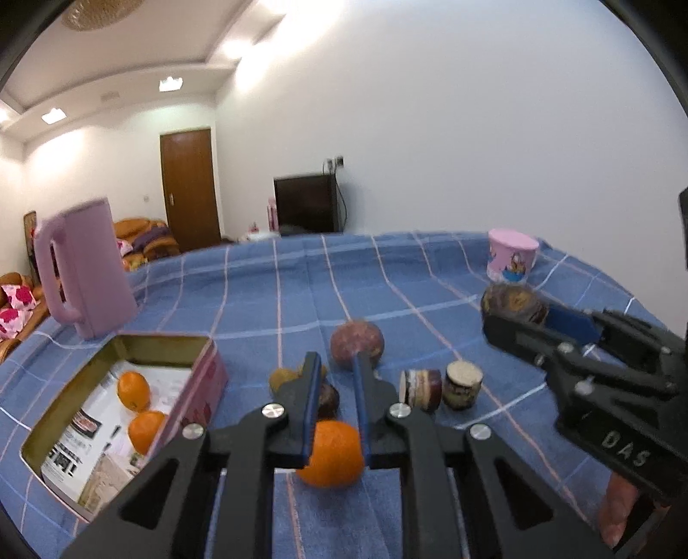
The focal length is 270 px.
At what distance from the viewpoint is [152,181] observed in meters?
3.049

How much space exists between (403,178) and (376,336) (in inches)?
51.74

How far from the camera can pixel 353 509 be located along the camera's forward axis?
119 mm

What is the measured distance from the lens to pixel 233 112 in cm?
273.3

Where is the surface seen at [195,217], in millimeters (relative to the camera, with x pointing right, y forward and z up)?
(-2311, 3749, 1252)

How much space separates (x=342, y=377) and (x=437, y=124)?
129.2 centimetres

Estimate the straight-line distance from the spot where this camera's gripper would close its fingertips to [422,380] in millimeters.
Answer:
89

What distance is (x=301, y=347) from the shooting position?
0.281 m

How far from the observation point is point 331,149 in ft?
5.427

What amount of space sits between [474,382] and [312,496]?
144 millimetres

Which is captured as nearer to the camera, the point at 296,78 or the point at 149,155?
the point at 296,78

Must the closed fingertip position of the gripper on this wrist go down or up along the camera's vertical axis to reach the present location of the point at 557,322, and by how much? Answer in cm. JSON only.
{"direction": "up", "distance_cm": 1.8}

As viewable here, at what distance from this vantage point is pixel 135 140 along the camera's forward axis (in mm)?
2603

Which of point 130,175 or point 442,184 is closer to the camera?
point 442,184

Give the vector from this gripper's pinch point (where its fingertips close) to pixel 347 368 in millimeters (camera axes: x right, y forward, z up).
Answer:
(10, 106, -34)

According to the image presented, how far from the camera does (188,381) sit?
0.166 metres

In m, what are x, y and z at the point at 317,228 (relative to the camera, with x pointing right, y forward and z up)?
(-0.139, 1.838, 0.465)

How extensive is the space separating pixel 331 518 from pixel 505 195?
1212mm

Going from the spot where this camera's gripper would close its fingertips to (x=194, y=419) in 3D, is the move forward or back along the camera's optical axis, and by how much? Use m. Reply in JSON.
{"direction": "forward", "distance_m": 0.029}

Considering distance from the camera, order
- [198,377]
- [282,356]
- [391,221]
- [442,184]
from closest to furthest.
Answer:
1. [198,377]
2. [282,356]
3. [442,184]
4. [391,221]

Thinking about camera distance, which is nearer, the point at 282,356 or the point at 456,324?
the point at 282,356

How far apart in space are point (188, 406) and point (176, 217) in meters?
4.355

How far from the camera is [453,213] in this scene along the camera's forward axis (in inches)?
45.51

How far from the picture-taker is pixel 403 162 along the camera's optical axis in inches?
50.17

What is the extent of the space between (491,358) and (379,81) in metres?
1.597

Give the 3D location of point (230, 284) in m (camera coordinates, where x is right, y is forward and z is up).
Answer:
(-0.179, 0.418, 0.016)

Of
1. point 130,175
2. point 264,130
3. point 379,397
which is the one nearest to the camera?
point 379,397
